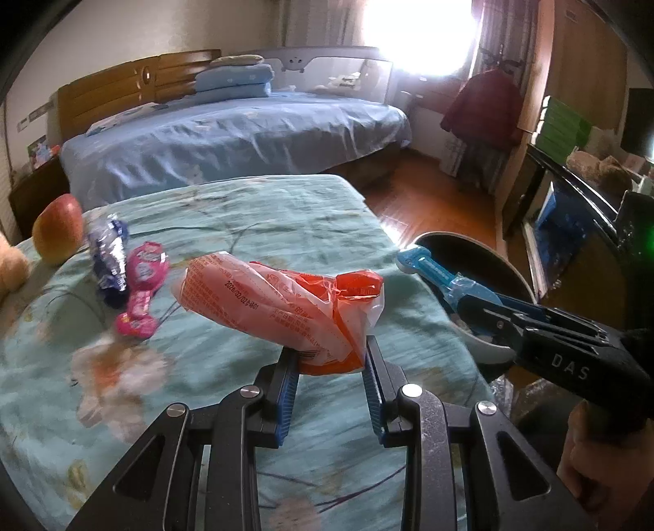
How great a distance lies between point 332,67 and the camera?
1450mm

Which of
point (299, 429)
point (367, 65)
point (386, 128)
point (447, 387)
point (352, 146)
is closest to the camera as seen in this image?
point (299, 429)

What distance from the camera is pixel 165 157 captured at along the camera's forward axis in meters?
0.38

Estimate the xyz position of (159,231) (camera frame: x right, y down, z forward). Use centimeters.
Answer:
(-20.1, -5.7, 24.2)

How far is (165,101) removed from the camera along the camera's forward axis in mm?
1488

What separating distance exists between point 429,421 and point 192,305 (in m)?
0.10

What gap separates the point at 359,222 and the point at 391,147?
4.478 feet

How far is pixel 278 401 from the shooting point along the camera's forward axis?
74 mm

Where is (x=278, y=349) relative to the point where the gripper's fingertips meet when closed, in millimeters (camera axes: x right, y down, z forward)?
(-36, 13, 36)

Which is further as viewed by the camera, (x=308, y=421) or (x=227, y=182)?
(x=227, y=182)

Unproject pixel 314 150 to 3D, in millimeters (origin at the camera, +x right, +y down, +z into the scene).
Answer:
(-55, -422, 743)

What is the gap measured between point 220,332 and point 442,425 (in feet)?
0.52

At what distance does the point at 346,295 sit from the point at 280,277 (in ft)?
0.10

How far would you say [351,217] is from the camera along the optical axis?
0.29 meters

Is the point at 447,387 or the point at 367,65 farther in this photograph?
the point at 367,65

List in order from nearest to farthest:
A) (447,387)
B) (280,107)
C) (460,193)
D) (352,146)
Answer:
(447,387) < (280,107) < (352,146) < (460,193)

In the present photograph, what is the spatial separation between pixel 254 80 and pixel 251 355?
5.714 feet

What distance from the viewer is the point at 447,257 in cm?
35.6

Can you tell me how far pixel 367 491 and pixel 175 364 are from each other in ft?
0.49

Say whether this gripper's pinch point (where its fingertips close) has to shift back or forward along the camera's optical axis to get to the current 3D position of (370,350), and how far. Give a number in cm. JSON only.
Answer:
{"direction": "back", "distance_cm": 2.8}

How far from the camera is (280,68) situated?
158.7cm

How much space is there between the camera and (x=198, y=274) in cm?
10.0

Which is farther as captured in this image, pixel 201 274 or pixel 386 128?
pixel 386 128

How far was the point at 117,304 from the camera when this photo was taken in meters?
0.16

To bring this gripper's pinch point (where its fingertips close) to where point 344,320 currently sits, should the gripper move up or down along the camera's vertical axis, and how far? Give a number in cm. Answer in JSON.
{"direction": "up", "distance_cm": 1.8}

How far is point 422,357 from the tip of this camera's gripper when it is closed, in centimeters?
8.2

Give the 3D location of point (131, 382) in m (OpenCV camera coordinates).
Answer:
(-0.142, 0.073, 0.126)
